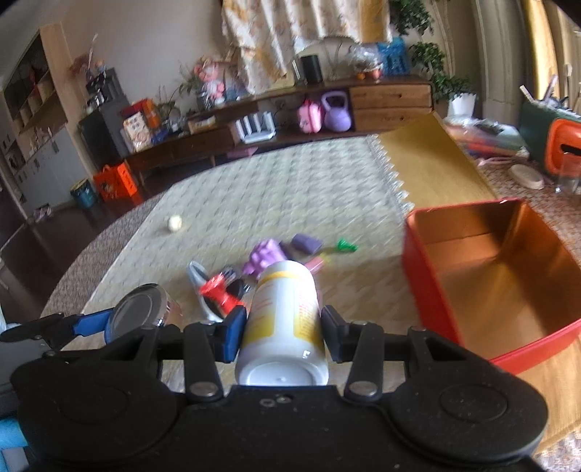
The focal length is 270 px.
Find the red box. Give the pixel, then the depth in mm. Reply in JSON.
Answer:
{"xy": [429, 275], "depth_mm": 209}

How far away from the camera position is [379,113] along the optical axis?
4.652ft

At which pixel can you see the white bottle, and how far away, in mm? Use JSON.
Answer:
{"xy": [285, 320], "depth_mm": 109}

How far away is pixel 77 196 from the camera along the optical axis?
7.528 feet

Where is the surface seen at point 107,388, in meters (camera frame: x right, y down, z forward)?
(-0.042, 0.034, 0.048)

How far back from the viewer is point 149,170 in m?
2.274

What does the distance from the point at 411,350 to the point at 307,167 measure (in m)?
0.511

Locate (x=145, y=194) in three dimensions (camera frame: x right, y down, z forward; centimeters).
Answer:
(-119.5, -45.8, 206.7)

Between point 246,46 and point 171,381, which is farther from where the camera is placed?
point 246,46

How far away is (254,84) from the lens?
167.2 centimetres

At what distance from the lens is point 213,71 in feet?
5.512

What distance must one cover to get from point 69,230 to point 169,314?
2.836 metres

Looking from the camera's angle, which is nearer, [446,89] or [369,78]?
[446,89]

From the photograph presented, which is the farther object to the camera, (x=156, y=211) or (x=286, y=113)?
(x=286, y=113)

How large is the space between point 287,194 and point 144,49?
7.722 ft

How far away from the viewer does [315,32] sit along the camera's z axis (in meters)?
1.315

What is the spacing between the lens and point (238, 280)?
0.311 m

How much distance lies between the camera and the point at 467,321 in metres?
0.221

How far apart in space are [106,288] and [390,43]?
1960 mm
